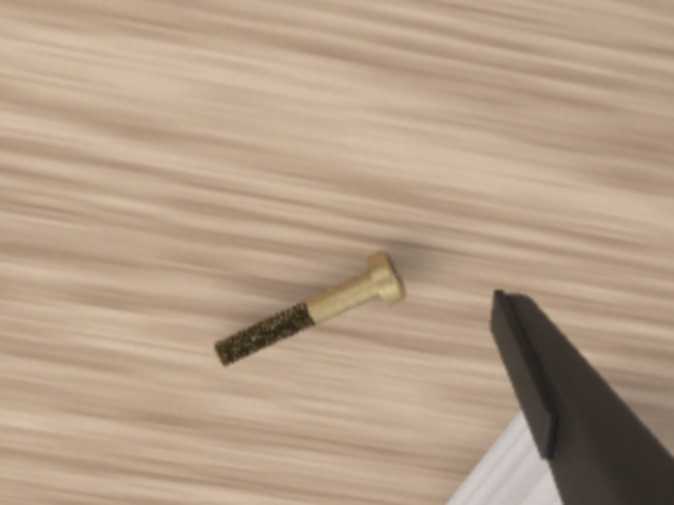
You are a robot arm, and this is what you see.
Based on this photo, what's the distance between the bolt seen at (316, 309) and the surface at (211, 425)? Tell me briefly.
Just about 0.036 m.

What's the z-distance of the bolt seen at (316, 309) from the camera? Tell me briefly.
I'd say 0.172 m.

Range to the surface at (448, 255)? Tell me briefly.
0.176 m, roughly.

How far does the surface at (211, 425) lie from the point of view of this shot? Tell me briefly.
Around 0.191 m.

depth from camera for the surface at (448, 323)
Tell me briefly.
The surface at (448, 323) sits about 0.183 m away.

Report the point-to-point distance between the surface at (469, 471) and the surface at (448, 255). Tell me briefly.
0.048 m

